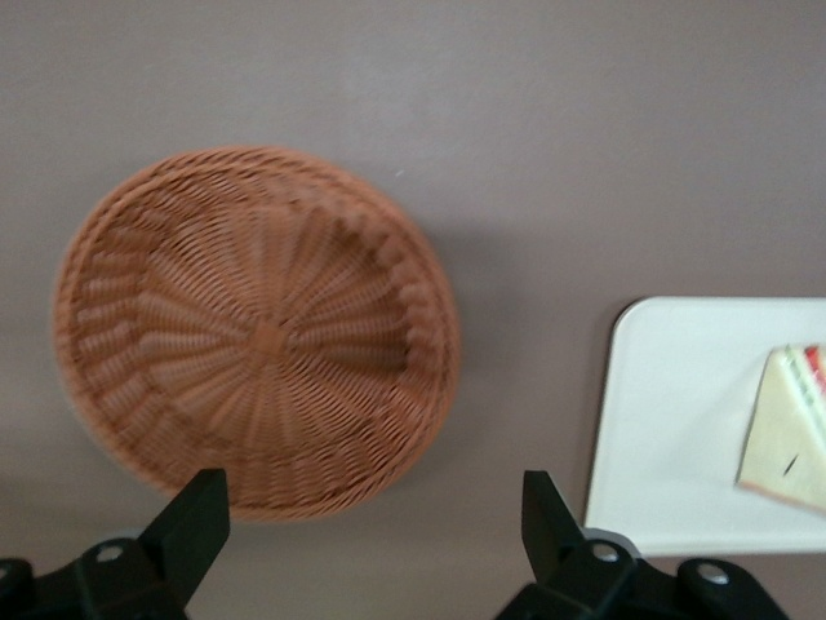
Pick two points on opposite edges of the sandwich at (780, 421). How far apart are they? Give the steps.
Actual span ≈ 13.6 cm
Endpoints: (780, 348), (780, 500)
Apparent span = 500 - 348 = 152 px
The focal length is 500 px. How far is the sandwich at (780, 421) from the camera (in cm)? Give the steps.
Distance from the camera = focal length · actual span / apparent span = 500 · 13.6 / 152 = 44.7 cm
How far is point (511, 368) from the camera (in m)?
0.442
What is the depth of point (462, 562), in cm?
50.3
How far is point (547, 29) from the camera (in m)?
0.365
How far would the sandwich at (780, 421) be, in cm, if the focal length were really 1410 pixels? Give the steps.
Distance from the camera = focal length · actual span / apparent span = 1410 · 13.6 / 152 = 126.2 cm
